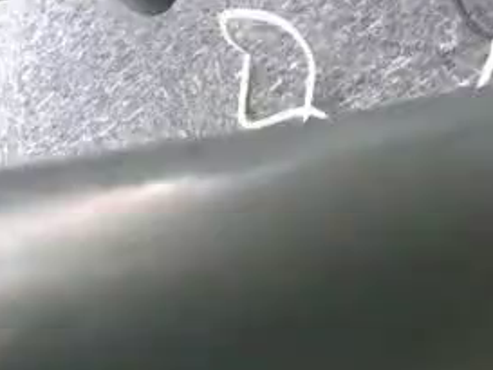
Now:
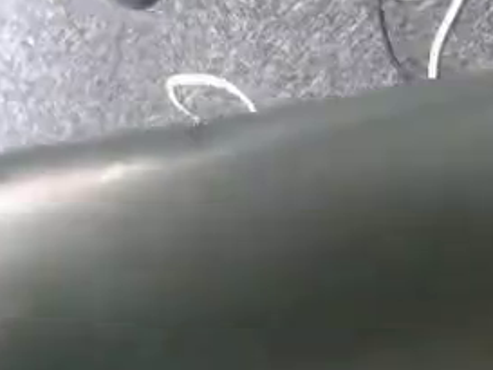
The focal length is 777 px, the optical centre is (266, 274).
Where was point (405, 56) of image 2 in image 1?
[472, 6]
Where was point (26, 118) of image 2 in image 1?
[70, 40]
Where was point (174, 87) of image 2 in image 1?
[226, 21]
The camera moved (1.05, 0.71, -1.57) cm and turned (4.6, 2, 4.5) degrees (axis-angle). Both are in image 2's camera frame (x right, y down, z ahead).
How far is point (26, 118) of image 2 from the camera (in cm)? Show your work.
Match in image 1: (70, 40)
Lens distortion: small
Without the rotation = (70, 40) rotated by (-4.6, -2, -4.5) degrees = (30, 121)
Parallax in x = 30 - 26 = 4 px, too small to triangulate
Depth by eye ~ 109.5 cm
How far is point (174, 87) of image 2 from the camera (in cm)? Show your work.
Match in image 1: (226, 21)
Lens distortion: small
Without the rotation = (226, 21) rotated by (-4.6, -2, -4.5) degrees = (183, 93)
Parallax in x = 183 - 174 = 9 px, too small to triangulate
Depth by eye ~ 86.3 cm
